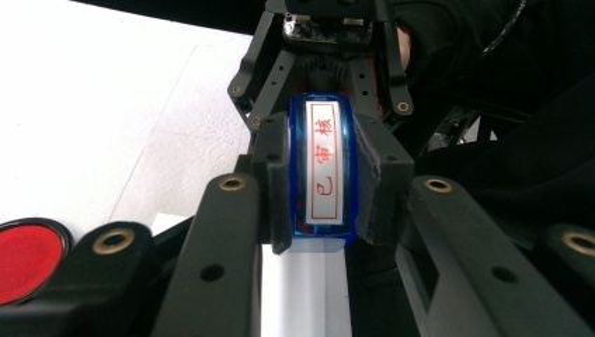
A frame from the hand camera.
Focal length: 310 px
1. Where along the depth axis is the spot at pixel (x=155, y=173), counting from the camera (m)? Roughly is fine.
0.29 m from the camera.
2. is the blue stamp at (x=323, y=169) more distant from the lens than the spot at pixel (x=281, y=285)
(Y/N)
N
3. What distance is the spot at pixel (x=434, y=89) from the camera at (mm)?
Close to 354 mm.
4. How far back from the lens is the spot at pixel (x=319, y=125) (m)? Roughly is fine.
Depth: 0.10 m.
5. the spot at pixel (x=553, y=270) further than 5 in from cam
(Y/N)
N
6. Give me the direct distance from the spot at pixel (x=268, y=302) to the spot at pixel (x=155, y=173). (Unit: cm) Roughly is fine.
Roughly 16 cm.
